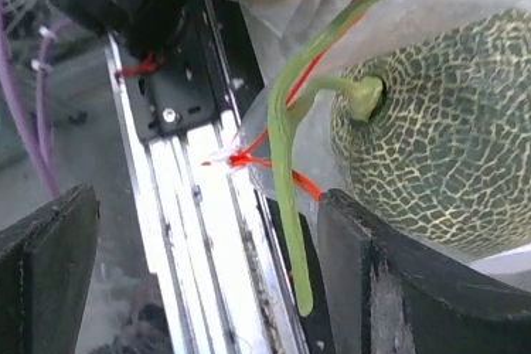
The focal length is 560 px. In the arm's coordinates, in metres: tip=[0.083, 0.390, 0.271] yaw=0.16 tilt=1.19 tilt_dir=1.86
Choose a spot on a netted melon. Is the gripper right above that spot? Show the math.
Netted melon: pixel (480, 139)
Spot straight below the gripper: (335, 254)
Error right in the picture ≈ 0.078 m
Error up in the picture ≈ 0.030 m
Picture right, in the arm's axes = (cos(yaw), sin(yaw)) = (cos(0.16), sin(0.16)) = (0.987, 0.159)
Picture up, in the arm's axes = (-sin(yaw), cos(yaw)) = (-0.159, 0.987)
Move = error right × picture right + error up × picture up = 0.078 × (0.987, 0.159) + 0.030 × (-0.159, 0.987) = (0.072, 0.042) m
Goal = tip + move = (0.083, 0.390) + (0.072, 0.042) = (0.155, 0.432) m
Distance to move = √(0.072² + 0.042²) = 0.083 m
Lined up (within 0.02 m)? 0.083 ≥ 0.02, so no
